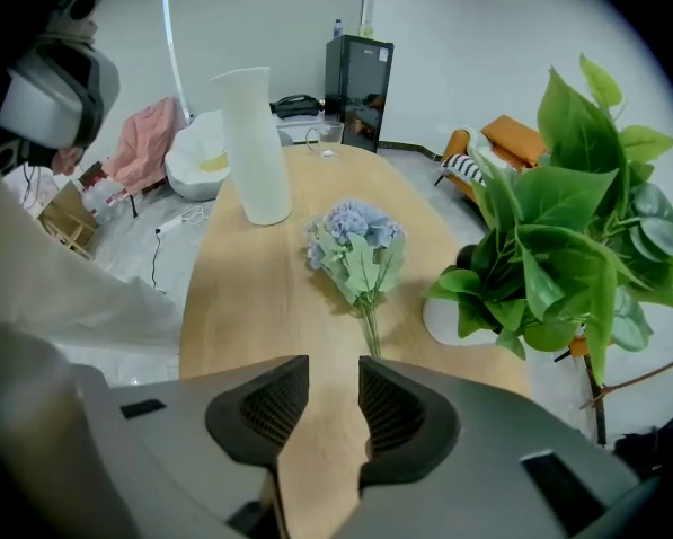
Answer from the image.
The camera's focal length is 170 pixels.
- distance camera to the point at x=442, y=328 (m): 0.18
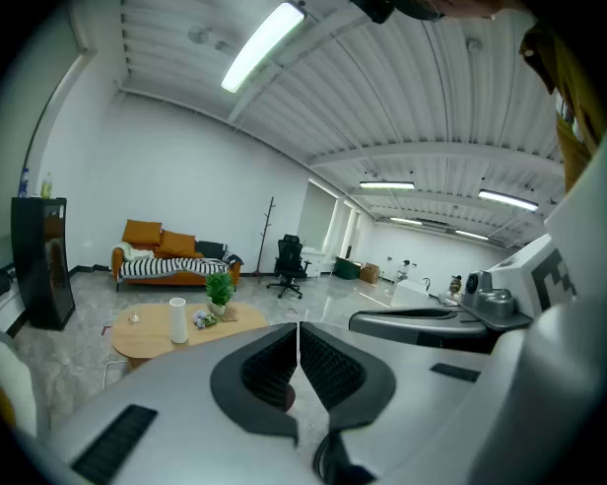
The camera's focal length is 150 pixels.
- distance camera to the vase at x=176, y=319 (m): 0.55
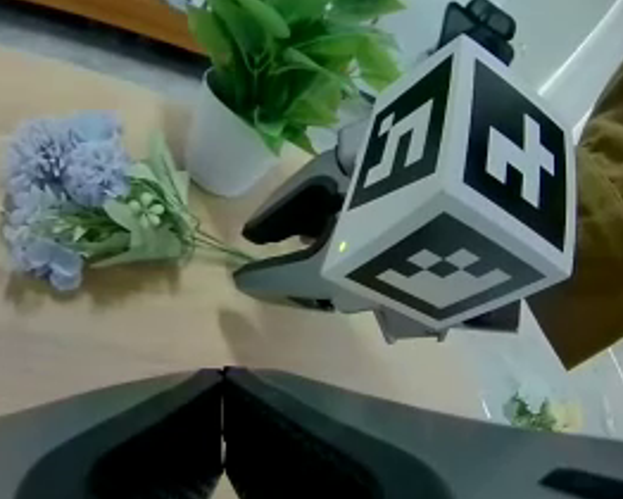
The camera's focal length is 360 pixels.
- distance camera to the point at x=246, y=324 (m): 0.28
